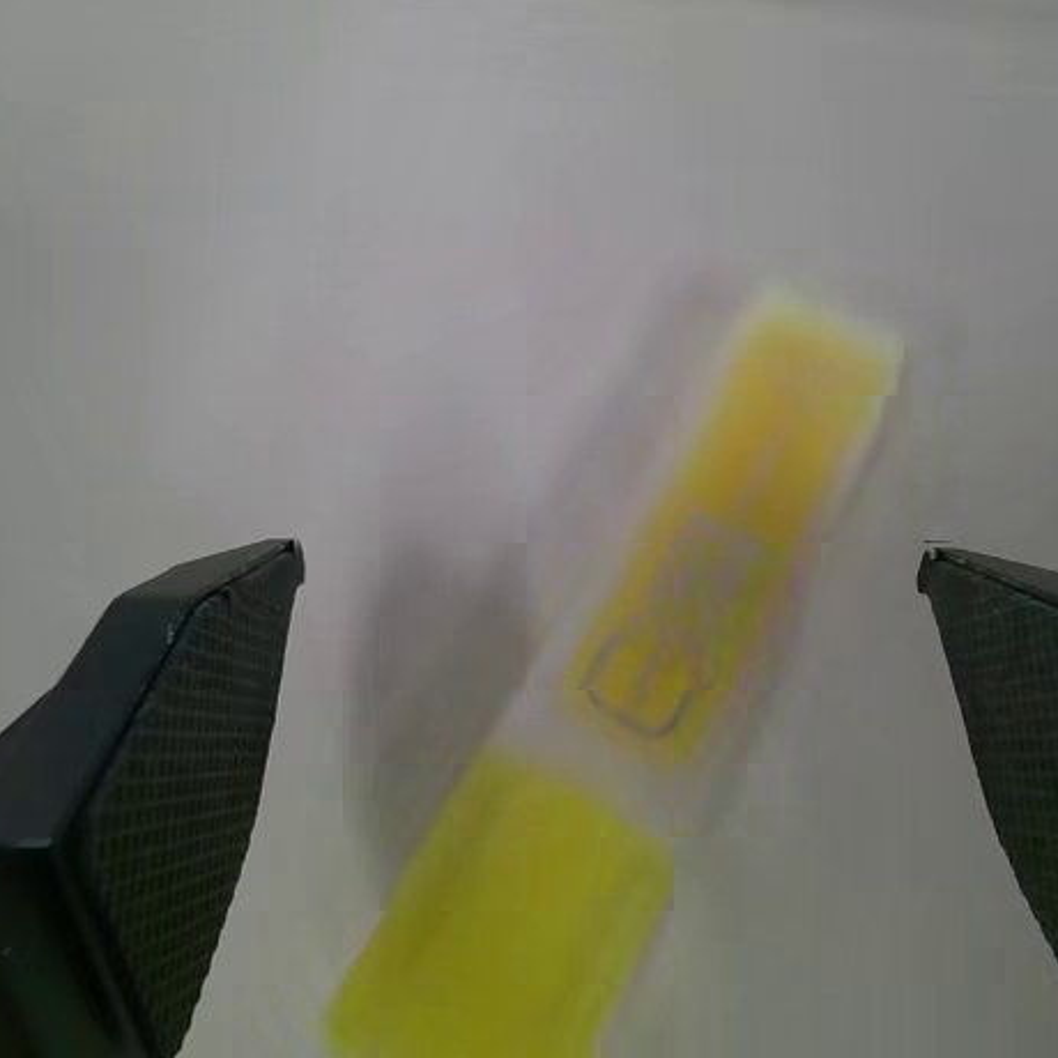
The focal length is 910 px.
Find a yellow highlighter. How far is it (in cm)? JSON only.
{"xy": [523, 914], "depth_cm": 9.3}
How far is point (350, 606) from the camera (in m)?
0.117
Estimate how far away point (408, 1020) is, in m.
0.088
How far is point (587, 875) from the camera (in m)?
0.094
